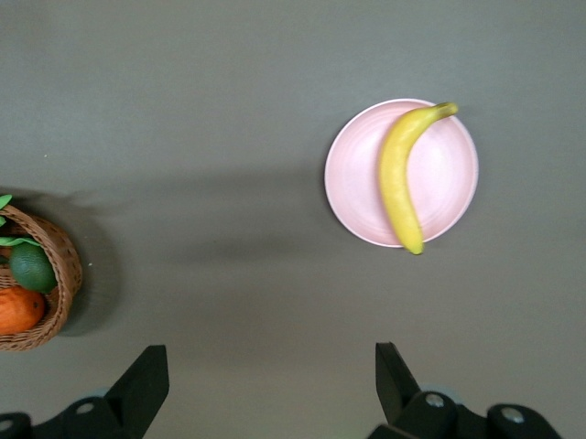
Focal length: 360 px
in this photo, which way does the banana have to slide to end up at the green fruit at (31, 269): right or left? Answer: left
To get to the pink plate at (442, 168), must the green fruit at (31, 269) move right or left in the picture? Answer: right
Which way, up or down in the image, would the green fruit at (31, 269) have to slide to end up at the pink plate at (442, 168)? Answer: up
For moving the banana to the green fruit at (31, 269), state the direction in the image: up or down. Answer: down
